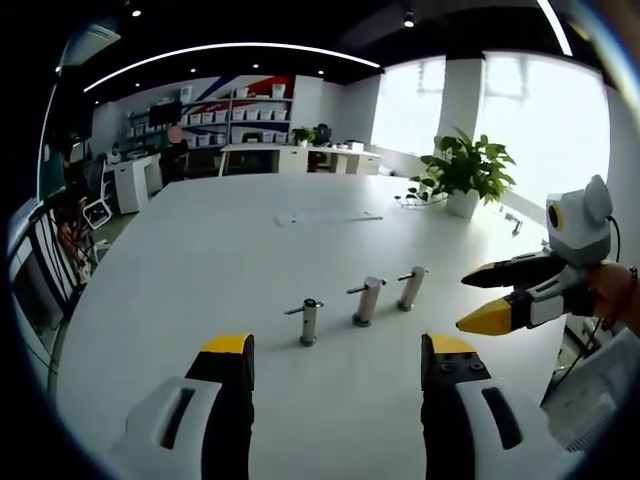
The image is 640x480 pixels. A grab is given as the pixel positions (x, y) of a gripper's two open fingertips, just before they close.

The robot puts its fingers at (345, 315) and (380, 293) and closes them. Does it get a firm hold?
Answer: Yes

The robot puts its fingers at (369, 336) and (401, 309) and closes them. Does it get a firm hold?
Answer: No

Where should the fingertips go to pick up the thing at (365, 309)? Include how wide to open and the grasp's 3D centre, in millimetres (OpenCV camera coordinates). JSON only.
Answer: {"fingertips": [[336, 296], [395, 304]], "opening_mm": 72, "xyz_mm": [40, 69, 246]}

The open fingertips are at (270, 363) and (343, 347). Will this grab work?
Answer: No

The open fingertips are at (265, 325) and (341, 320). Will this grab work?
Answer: Yes

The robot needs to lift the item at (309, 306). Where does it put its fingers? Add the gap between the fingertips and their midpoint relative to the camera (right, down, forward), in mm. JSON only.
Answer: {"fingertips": [[294, 307], [318, 344]], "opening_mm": 56, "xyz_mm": [-28, 84, 206]}

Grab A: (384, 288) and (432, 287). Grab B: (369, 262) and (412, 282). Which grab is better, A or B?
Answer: A

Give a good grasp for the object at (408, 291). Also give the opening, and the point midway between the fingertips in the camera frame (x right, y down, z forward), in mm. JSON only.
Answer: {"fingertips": [[394, 294], [428, 282]], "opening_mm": 69, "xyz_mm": [110, 61, 274]}

